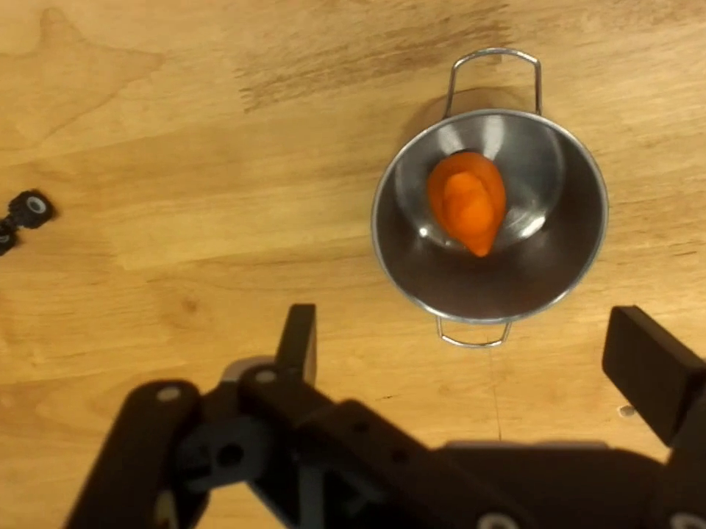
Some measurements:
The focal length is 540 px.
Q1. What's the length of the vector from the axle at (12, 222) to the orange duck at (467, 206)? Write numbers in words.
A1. twenty-seven centimetres

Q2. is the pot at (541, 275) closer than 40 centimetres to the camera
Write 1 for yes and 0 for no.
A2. 1

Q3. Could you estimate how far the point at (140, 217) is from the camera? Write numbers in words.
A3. thirty-three centimetres

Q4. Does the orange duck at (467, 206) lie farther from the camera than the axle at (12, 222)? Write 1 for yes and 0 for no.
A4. 0

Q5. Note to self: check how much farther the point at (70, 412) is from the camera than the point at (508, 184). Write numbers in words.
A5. fourteen centimetres

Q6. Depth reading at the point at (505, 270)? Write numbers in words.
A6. twenty-nine centimetres

